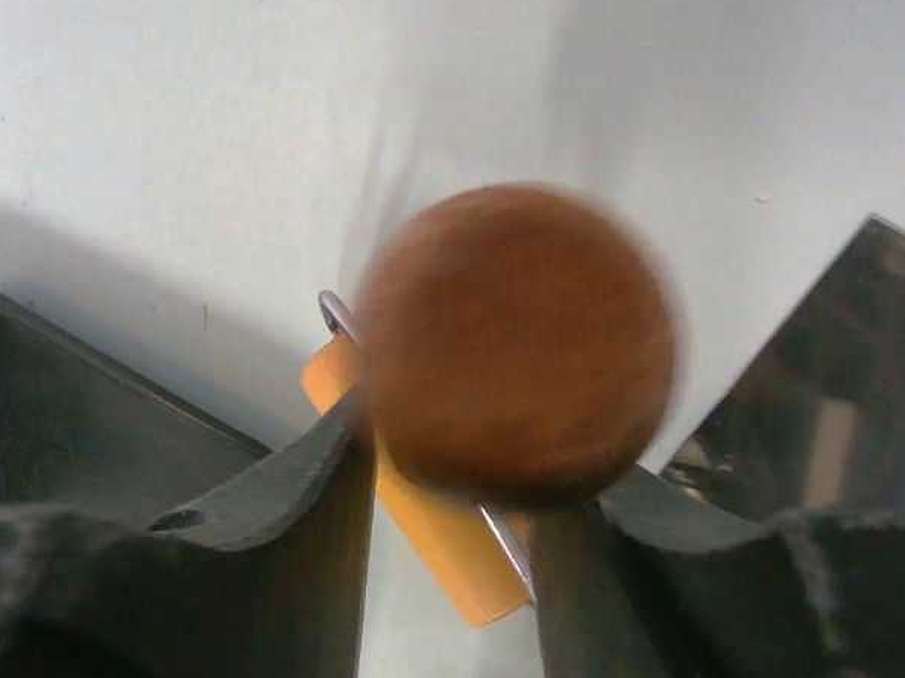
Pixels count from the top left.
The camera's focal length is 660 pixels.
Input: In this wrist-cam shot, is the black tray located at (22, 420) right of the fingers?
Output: no
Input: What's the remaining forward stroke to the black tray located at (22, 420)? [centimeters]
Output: 7.8
